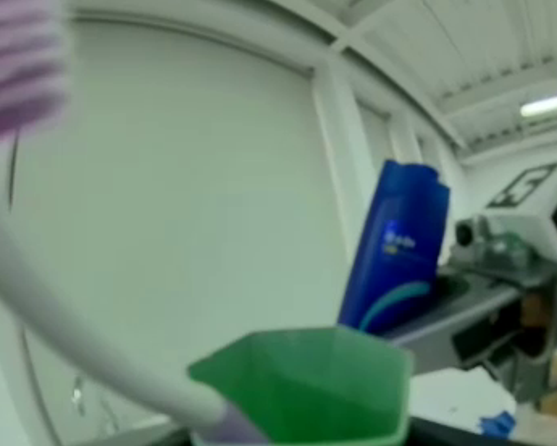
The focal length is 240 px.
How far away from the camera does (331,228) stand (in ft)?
4.645

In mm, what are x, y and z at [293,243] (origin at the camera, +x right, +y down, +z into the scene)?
(71, 98, 1211)

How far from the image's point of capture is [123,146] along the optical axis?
0.883m

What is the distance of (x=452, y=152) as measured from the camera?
3.211 meters

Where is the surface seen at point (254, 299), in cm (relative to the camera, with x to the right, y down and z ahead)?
(-10.6, 32.0, 99.5)

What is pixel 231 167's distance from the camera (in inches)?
44.76

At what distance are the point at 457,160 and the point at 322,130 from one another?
114.41 inches

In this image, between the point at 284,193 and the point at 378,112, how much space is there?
1.584 meters

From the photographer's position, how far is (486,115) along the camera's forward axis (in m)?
2.578

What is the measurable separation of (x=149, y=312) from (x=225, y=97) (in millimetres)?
1060

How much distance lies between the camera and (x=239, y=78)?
133.7 cm

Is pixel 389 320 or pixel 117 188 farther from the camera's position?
pixel 117 188

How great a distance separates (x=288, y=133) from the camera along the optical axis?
1425mm

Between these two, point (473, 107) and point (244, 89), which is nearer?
point (244, 89)

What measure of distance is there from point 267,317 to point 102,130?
3.318ft

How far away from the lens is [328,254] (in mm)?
1340

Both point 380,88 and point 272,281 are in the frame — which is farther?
point 380,88
